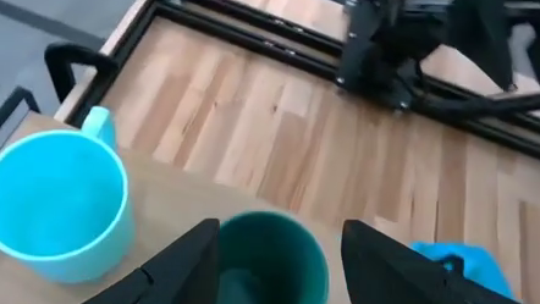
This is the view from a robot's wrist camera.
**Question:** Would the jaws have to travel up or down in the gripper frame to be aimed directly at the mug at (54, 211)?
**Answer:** Down

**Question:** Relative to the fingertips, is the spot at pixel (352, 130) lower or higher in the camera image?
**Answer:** Higher

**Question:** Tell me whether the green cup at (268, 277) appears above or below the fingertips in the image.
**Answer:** Below

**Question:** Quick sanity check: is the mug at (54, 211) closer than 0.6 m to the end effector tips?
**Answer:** Yes

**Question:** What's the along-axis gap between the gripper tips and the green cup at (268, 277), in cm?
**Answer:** 17.6 cm

